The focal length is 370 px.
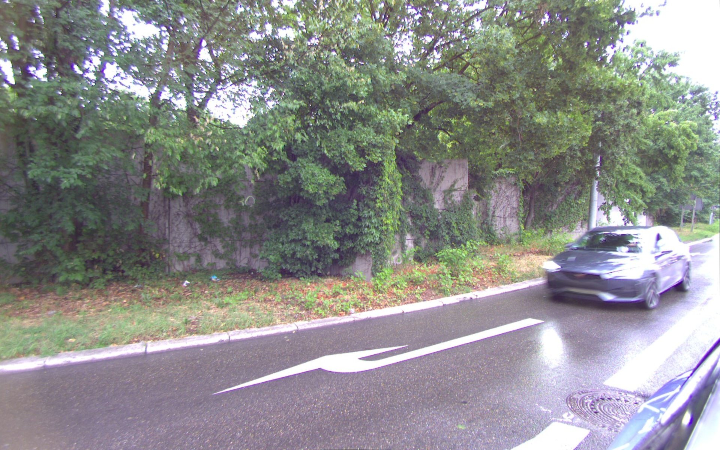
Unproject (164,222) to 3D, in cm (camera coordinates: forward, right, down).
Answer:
(853, -437, 5)

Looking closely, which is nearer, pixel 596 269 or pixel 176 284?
pixel 596 269

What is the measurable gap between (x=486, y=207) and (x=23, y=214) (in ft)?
47.5

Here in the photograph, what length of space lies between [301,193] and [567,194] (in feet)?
55.3

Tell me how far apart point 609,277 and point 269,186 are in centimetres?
695

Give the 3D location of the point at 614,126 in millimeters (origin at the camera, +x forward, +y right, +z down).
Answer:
(14361, 10016, -3499)

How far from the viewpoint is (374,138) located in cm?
710

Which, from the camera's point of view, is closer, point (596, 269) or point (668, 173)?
point (596, 269)

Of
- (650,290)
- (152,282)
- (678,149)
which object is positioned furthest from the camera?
(678,149)

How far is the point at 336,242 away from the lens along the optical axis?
7.84 metres

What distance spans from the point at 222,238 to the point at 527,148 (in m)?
9.34

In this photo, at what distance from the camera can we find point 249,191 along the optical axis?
32.0 ft

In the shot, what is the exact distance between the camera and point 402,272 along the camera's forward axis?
344 inches

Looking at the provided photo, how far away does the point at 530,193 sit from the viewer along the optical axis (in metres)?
19.1

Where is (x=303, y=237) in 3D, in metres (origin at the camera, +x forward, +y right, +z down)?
(7.70, -1.06, 0.33)

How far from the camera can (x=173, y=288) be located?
706cm

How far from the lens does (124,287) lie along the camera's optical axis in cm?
712

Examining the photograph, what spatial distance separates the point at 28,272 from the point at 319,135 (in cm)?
695

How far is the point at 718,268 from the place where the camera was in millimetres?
11741

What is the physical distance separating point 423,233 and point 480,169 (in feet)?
14.9

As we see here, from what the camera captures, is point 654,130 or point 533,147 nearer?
point 533,147

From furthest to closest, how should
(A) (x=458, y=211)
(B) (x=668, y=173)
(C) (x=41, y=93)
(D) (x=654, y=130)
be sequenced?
1. (B) (x=668, y=173)
2. (D) (x=654, y=130)
3. (A) (x=458, y=211)
4. (C) (x=41, y=93)

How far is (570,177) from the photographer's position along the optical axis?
1661 cm
